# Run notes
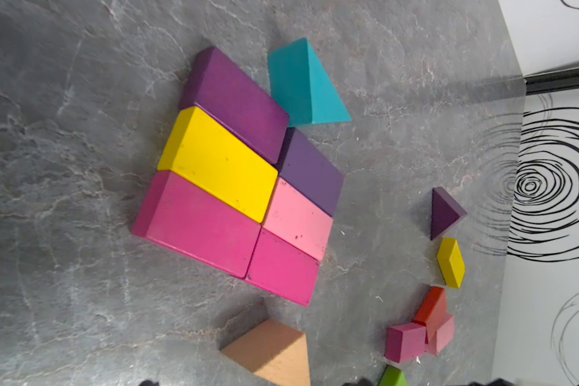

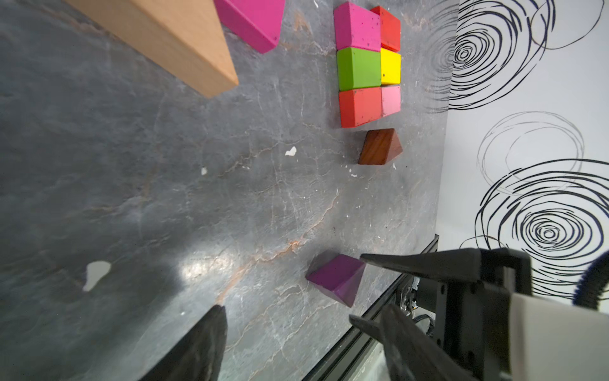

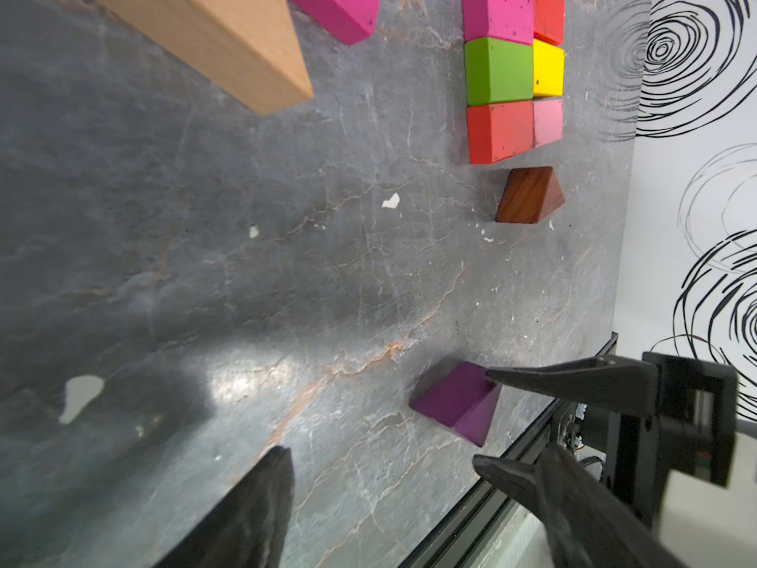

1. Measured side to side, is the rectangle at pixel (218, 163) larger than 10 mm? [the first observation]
Yes
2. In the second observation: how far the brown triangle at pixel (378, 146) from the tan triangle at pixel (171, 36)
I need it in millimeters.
197
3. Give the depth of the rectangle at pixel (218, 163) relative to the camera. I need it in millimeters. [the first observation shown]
157
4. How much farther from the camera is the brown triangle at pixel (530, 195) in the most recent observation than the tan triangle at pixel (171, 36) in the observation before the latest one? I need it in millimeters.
157
